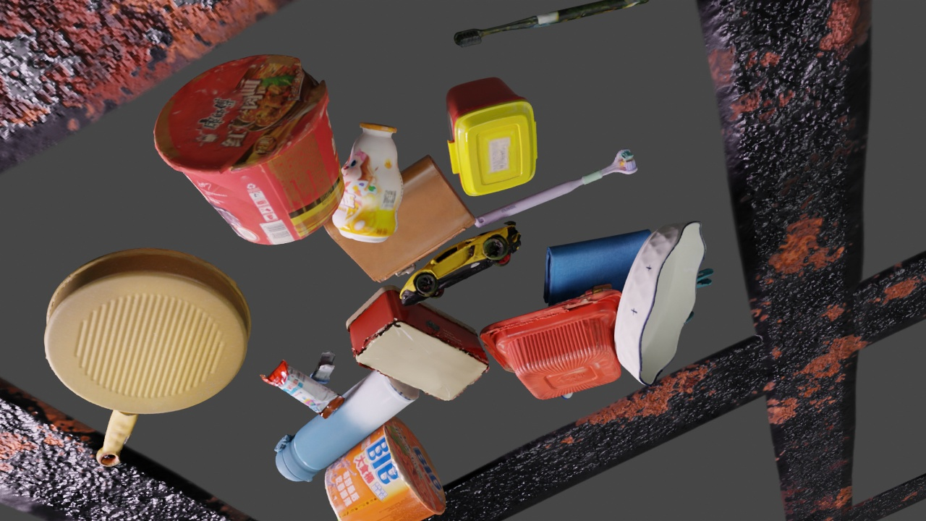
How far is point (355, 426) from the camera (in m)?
0.841
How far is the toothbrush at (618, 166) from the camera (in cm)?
73.5
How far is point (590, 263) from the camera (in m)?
0.811
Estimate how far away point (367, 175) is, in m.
0.596
